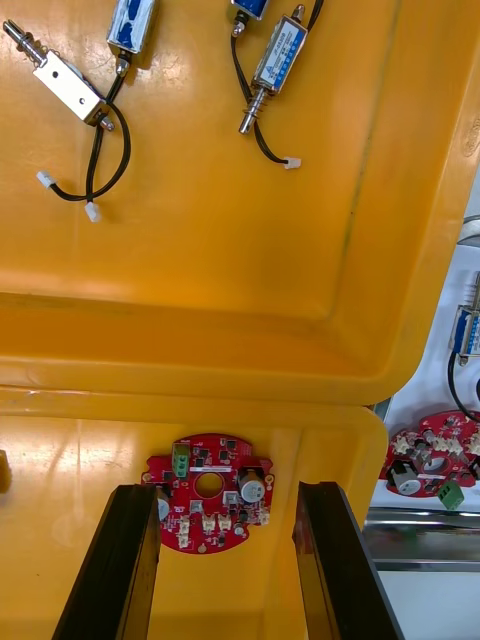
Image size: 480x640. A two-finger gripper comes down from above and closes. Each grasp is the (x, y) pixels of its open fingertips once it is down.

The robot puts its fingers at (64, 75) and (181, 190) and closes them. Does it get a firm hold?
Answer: No

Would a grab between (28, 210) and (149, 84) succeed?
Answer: Yes

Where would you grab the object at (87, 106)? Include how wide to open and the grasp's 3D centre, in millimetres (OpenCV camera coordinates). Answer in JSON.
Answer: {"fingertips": [[19, 104], [164, 169]], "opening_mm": 73, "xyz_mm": [-67, -85, 192]}

